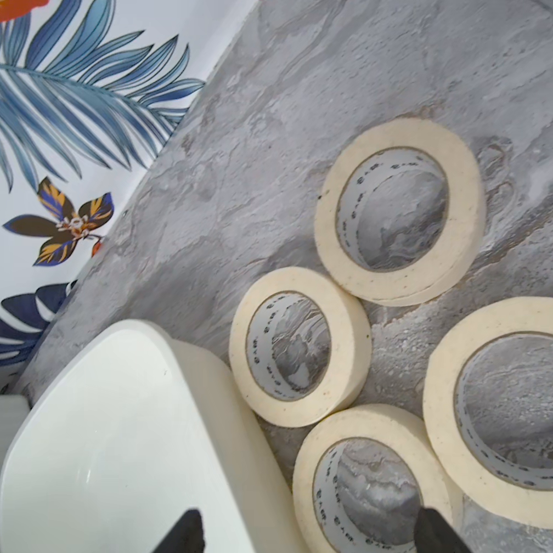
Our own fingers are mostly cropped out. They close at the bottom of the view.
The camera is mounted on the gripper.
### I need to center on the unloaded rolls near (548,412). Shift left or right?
Pretty sure it's right.

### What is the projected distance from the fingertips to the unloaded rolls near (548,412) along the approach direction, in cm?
It's 11.9 centimeters.

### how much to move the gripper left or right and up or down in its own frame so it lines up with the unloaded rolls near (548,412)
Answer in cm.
You'd move 14.4 centimeters to the right and 6.0 centimeters down.

